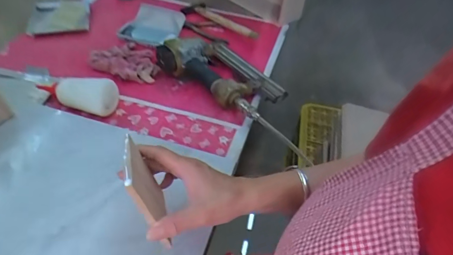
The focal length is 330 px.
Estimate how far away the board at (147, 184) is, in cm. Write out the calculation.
Opposite edges: (124, 142), (166, 214)
Actual span ≈ 9.3 cm
Apparent span = sqrt((166 - 124)^2 + (214 - 142)^2) = 83 px
Distance from the camera = focal length * actual span / apparent span = 330 * 9.3 / 83 = 37.0 cm
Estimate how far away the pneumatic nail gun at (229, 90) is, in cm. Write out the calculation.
Opposite edges: (168, 39), (274, 102)
Actual span ≈ 24.4 cm
Apparent span = sqrt((274 - 168)^2 + (102 - 39)^2) = 123 px
Distance from the camera = focal length * actual span / apparent span = 330 * 24.4 / 123 = 65.5 cm
